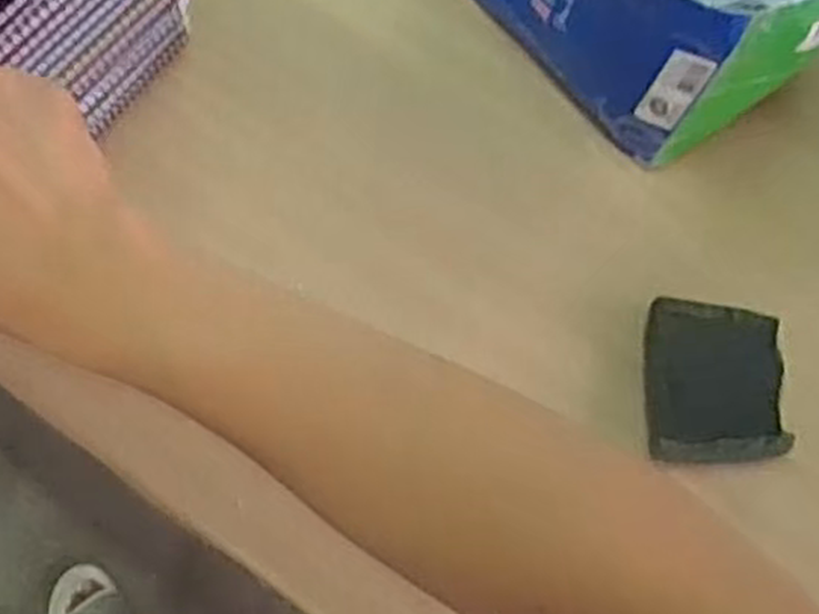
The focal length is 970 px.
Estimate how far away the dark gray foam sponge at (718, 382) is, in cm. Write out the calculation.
Edges: (715, 304), (715, 466)
Real size ≈ 8.8 cm
Apparent size = 466 − 304 = 162 px
Depth = focal length × real size / apparent size = 970 × 8.8 / 162 = 52.7 cm
